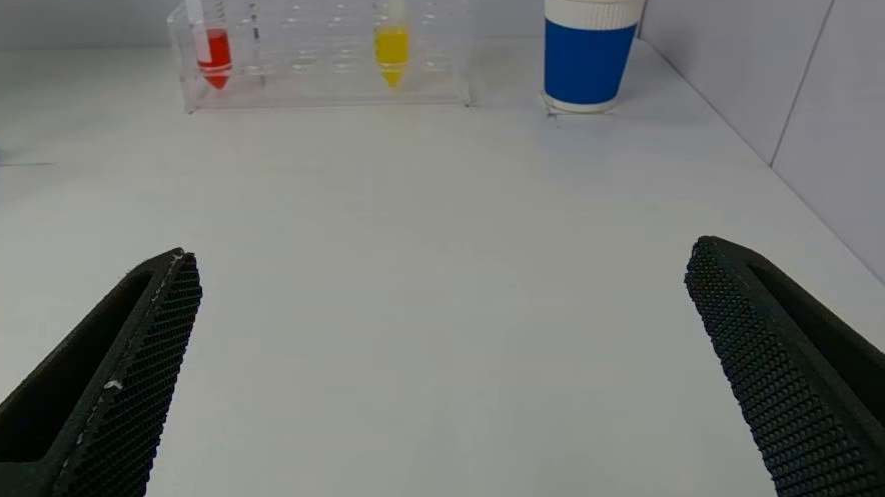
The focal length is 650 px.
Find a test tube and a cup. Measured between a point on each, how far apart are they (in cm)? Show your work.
Test tube: at (394, 13), depth ≈ 53.6 cm
Cup: at (595, 0), depth ≈ 45.9 cm
Difference in the image plane ≈ 14.3 cm
Depth difference = 53.6 - 45.9 = 7.7 cm
Distance = sqrt(difference in the image plane^2 + depth difference^2) = sqrt(14.3^2 + 7.7^2) = 16.2 cm
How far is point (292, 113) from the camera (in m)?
0.535
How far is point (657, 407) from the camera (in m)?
0.282
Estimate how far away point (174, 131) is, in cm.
51.3
